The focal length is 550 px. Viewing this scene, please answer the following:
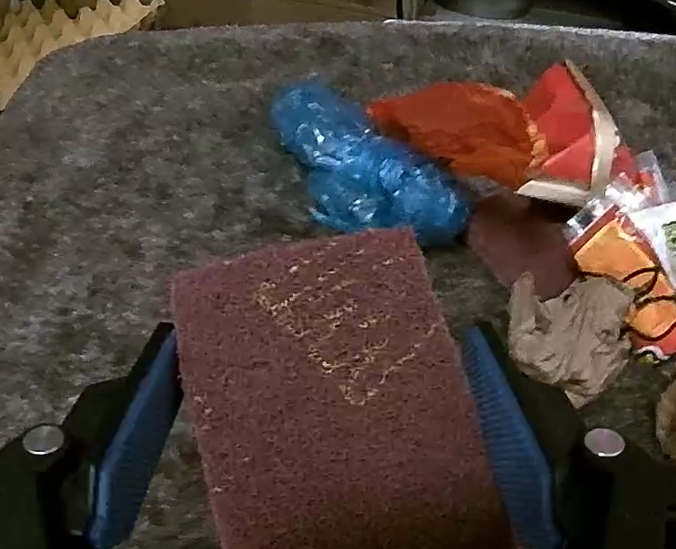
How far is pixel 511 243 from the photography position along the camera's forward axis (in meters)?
0.240

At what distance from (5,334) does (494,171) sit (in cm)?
22.1

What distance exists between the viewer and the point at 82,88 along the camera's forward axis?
356 millimetres

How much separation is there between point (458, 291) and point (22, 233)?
217mm

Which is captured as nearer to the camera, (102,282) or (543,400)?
(543,400)

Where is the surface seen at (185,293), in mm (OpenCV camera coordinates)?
(-33, 5, 118)

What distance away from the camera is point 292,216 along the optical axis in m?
0.265

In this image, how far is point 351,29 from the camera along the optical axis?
15.37 inches

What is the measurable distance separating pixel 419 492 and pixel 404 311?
3.7 centimetres

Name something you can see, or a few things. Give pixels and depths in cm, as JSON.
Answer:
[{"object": "blue plastic bag", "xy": [368, 172], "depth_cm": 23.4}, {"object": "grey felt table", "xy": [107, 198], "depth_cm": 27.5}, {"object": "egg tray", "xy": [35, 29], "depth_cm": 62.1}, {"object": "red wrapper", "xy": [466, 136], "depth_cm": 20.4}]

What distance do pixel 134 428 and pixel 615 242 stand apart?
178 mm

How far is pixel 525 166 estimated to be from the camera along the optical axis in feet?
0.606

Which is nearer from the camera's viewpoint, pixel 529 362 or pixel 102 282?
pixel 529 362

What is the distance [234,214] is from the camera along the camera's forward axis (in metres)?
0.266

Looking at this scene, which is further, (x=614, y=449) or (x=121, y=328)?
(x=121, y=328)

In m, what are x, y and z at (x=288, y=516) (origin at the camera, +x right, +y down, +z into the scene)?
(-0.009, 0.044, 0.094)

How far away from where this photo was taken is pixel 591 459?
0.074m

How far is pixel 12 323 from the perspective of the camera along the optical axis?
0.217 metres
